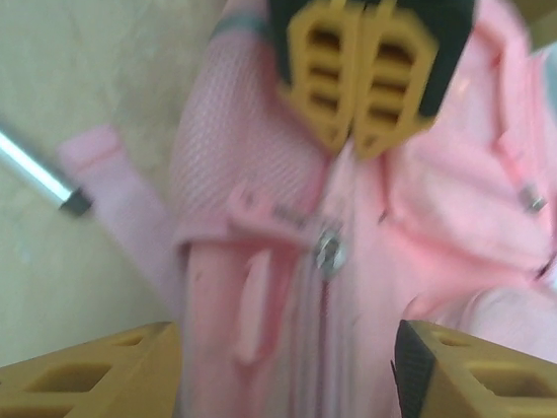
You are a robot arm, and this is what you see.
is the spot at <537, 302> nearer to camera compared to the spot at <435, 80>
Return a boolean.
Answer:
false
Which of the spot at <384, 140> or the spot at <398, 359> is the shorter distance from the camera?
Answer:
the spot at <398, 359>
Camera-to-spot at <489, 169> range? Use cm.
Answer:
roughly 19.2 centimeters
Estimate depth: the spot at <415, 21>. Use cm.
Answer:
roughly 9.1 centimeters
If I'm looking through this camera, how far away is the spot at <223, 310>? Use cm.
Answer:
roughly 13.4 centimeters
